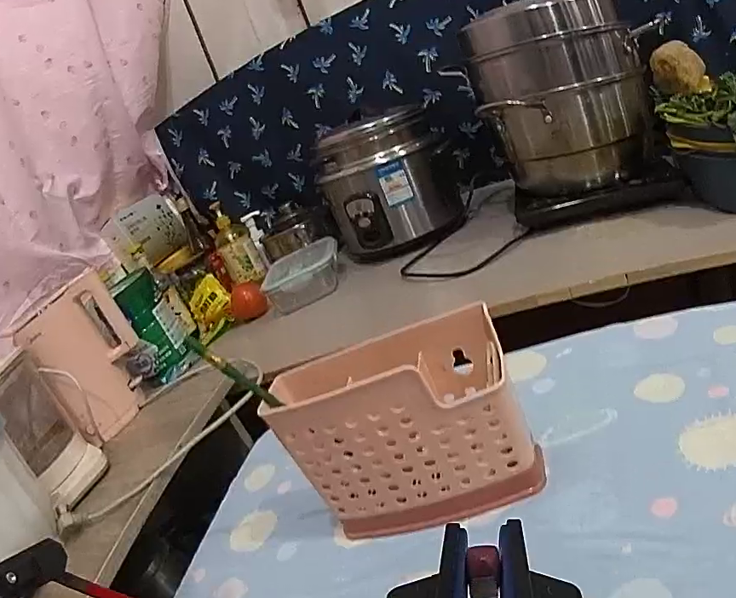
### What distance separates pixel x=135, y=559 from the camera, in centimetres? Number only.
63.8

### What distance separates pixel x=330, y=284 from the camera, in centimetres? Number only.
95.7

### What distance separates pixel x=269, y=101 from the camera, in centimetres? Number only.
120.6

